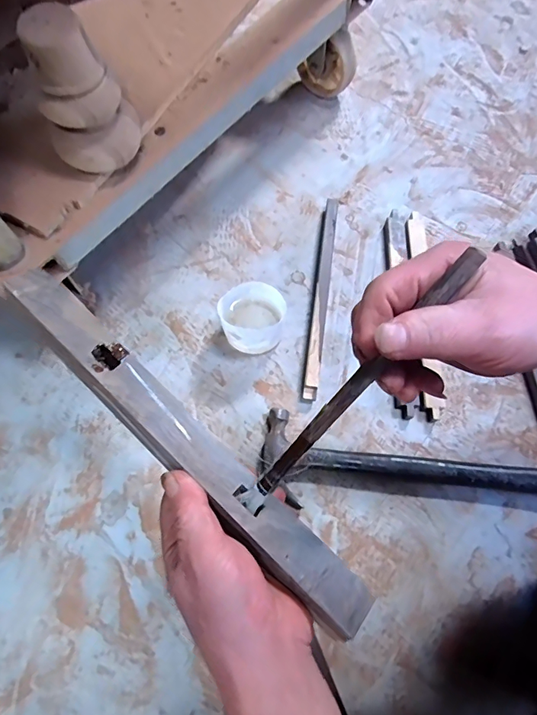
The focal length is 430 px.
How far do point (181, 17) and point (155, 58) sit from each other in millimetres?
89

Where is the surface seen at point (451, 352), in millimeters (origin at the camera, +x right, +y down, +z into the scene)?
(88, -2, 206)

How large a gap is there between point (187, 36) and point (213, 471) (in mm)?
629

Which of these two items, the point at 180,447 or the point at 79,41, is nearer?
the point at 180,447

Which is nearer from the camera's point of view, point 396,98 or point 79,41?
point 79,41

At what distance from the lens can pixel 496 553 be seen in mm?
577

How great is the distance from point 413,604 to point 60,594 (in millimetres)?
460

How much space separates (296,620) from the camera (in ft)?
0.823

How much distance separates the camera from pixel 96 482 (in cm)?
61.9

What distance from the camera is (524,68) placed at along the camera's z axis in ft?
2.891

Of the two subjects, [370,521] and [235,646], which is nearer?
[235,646]

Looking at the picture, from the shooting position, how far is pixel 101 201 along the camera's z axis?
539 mm

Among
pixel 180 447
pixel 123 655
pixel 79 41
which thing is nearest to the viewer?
pixel 180 447

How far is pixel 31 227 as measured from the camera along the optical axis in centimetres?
51.0

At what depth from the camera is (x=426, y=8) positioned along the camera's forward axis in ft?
3.112

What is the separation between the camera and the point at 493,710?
20.52 inches

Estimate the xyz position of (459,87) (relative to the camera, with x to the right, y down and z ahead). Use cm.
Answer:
(38.7, -54.8, 87.3)

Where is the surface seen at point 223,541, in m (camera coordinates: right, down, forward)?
(-0.026, 0.106, 0.248)

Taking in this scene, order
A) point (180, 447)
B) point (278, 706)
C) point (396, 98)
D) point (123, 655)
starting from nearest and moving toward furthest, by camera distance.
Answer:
point (278, 706) → point (180, 447) → point (123, 655) → point (396, 98)

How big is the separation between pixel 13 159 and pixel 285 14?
441mm

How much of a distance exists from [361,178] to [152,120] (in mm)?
393

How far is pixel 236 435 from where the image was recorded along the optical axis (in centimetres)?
63.5

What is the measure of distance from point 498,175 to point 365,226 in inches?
10.71
